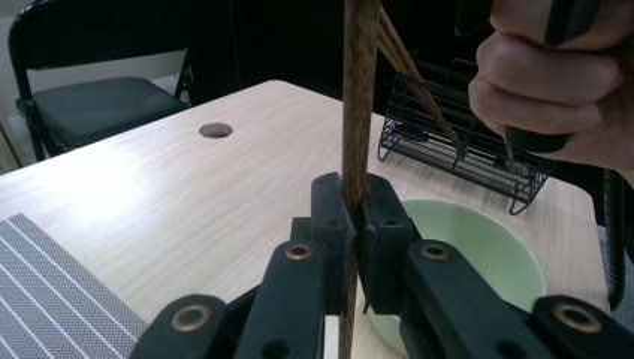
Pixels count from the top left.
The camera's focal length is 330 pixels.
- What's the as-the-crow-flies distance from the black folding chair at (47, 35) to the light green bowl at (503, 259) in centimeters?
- 91.4 cm.
